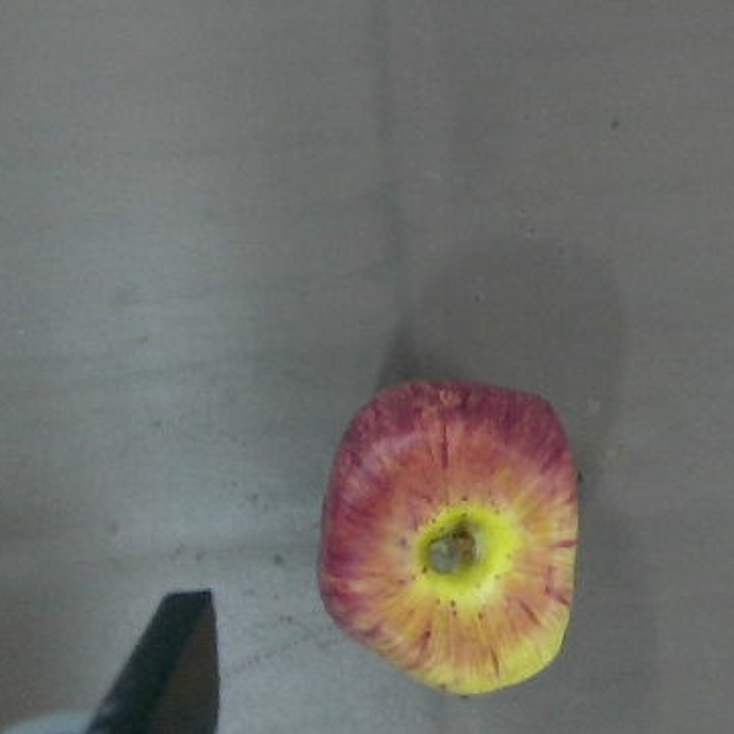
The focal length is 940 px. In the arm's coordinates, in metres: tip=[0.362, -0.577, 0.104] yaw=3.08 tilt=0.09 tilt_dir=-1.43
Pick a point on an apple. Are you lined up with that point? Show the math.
Apple: at (449, 526)
Where the gripper would land: (488, 540)
Error right in the picture ≈ -0.009 m
Error up in the picture ≈ 0.002 m
Picture right, in the arm's axes = (cos(yaw), sin(yaw)) = (cos(3.08), sin(3.08)) = (-0.998, 0.062)
Picture up, in the arm's axes = (-sin(yaw), cos(yaw)) = (-0.062, -0.998)
Move = error right × picture right + error up × picture up = -0.009 × (-0.998, 0.062) + 0.002 × (-0.062, -0.998) = (0.009, -0.003) m
Target = tip + move = (0.362, -0.577) + (0.009, -0.003) = (0.371, -0.580) m
Length of the move = √(0.009² + (-0.003)²) = 0.009 m
Lined up (within 0.02 m)? 0.009 < 0.02, so yes
